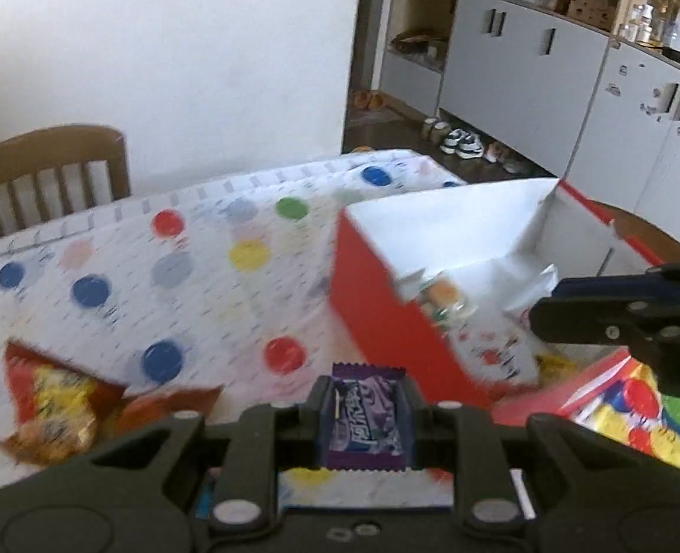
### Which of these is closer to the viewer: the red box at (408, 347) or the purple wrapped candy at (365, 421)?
purple wrapped candy

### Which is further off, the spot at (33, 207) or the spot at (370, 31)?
spot at (370, 31)

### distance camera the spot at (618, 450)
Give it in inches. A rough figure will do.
3

